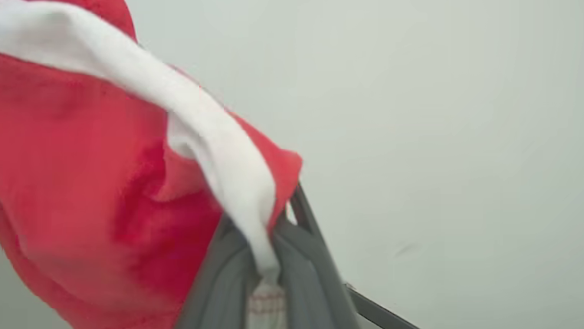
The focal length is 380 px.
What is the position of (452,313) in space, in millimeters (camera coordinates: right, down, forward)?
(231, 214, 570)

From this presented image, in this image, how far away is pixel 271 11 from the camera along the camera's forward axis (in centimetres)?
56.6

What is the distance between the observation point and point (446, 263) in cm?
54.5

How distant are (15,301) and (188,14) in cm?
62.9

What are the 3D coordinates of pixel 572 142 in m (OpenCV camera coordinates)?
(0.283, -0.023, 0.408)

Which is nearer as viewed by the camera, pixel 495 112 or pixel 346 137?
pixel 495 112

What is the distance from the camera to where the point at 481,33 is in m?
0.421

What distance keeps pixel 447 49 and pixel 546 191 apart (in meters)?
0.188

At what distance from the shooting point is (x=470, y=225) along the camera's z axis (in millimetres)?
505

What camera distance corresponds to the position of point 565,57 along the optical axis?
0.386 metres

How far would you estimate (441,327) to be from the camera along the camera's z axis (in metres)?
0.591

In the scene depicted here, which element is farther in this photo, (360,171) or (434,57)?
(360,171)

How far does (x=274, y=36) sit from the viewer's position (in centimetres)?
57.9

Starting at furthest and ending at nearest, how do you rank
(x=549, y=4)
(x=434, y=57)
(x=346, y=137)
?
(x=346, y=137)
(x=434, y=57)
(x=549, y=4)

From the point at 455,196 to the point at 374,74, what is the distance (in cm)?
18.8

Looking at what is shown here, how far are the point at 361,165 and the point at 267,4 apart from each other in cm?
27.8

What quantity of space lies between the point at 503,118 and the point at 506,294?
0.234 m

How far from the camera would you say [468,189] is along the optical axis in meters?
0.489

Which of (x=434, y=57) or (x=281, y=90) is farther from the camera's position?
(x=281, y=90)

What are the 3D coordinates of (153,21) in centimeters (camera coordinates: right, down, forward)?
(-27.8, -29.2, 73.9)

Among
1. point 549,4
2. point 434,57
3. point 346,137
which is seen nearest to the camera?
point 549,4

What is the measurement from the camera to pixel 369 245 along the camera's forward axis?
2.020ft

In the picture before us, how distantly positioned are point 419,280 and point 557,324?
0.546ft
